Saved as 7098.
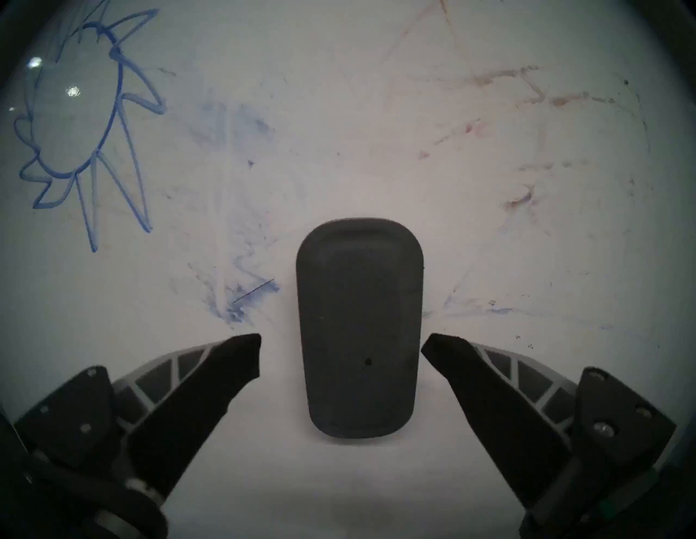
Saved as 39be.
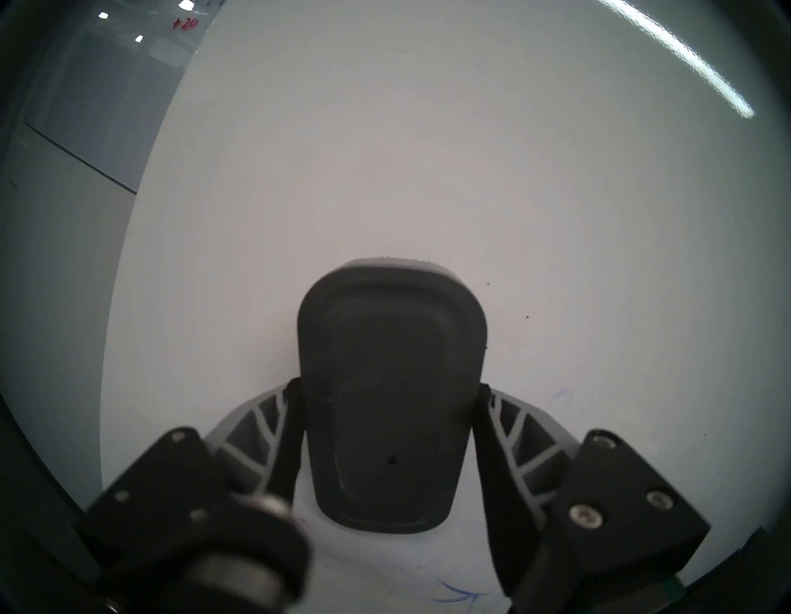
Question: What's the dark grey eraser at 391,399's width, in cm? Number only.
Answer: 6

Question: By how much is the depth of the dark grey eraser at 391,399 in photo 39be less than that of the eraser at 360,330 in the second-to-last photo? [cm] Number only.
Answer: 3

